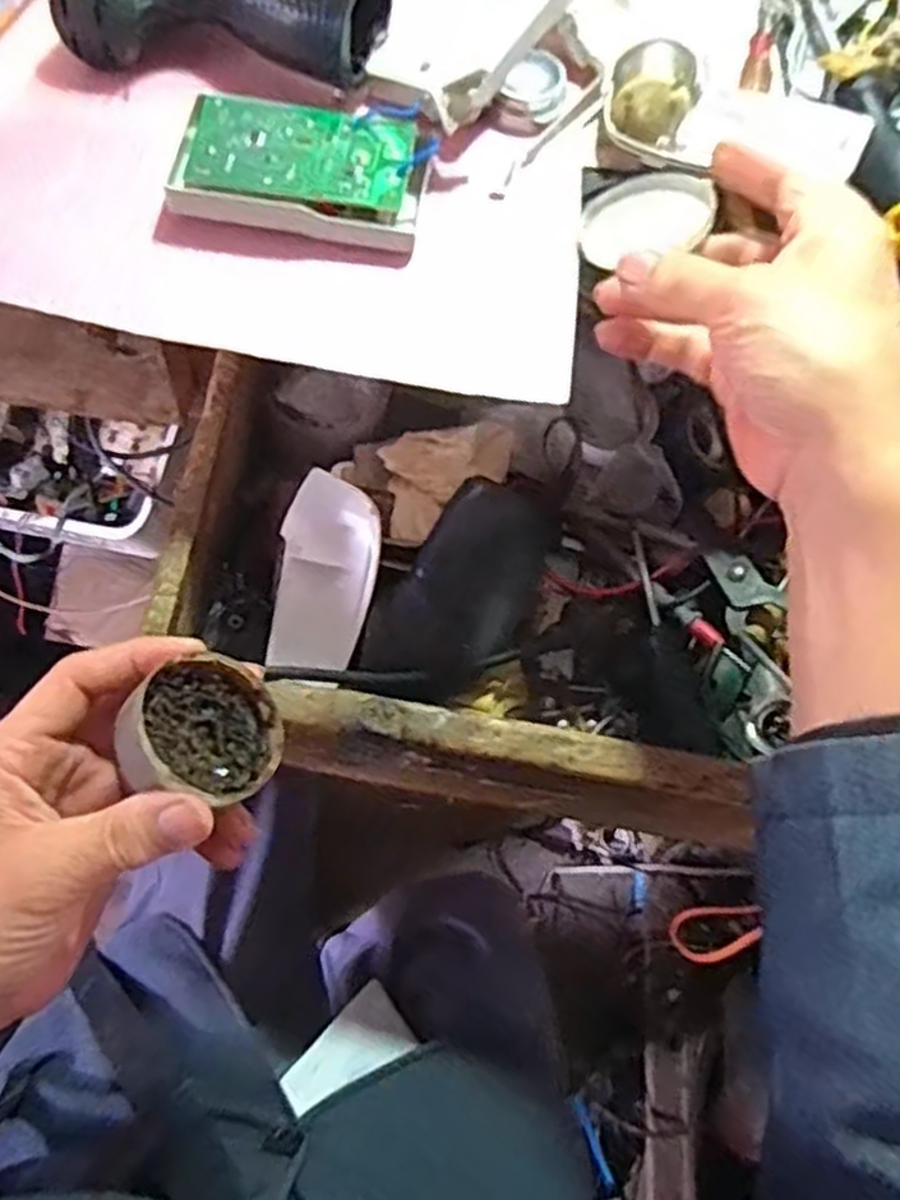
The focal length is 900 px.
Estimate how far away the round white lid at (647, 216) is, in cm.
39.6
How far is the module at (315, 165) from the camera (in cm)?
41.2
